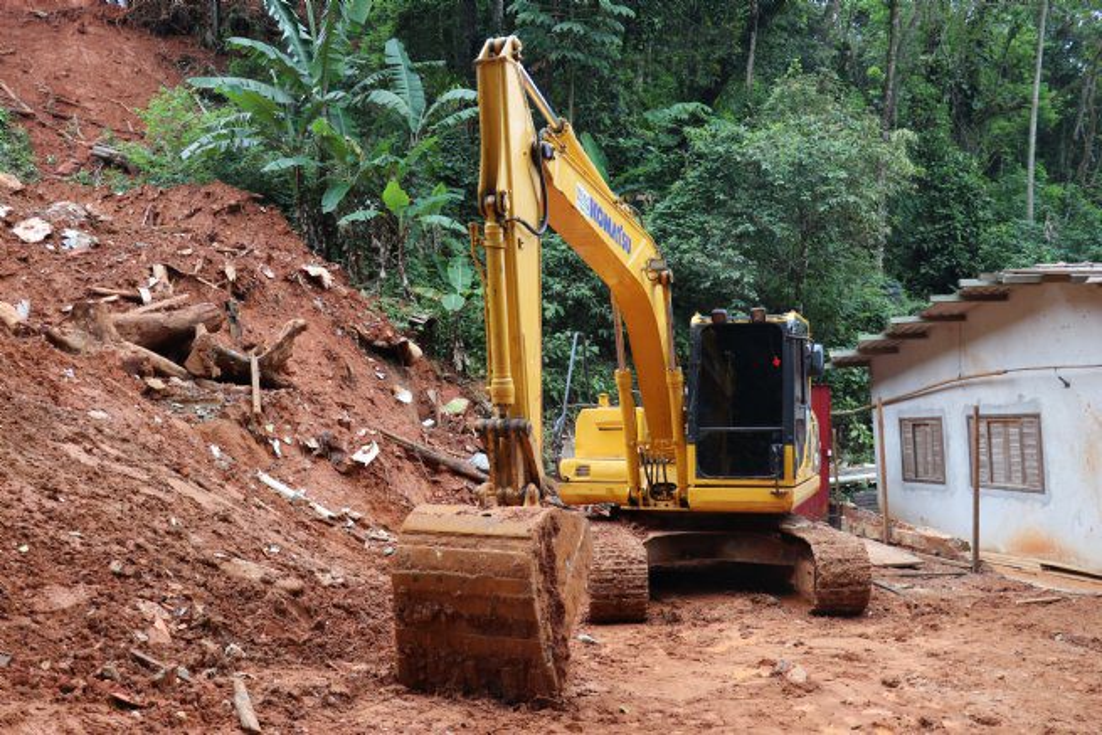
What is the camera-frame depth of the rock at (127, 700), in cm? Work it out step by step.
Edges: (108, 695), (145, 707)
Actual size parallel to the image plane ≈ 14.9 cm
Apparent size = sqrt((145 - 108)^2 + (707 - 695)^2) = 39 px
Focal length ≈ 970 px
Depth = focal length * actual size / apparent size = 970 * 14.9 / 39 = 370.6 cm
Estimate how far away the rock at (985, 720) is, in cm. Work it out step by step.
Edges: (968, 716), (1001, 721)
Actual size parallel to the image plane ≈ 16.5 cm
Apparent size = sqrt((1001 - 968)^2 + (721 - 716)^2) = 33 px
Depth = focal length * actual size / apparent size = 970 * 16.5 / 33 = 485.0 cm
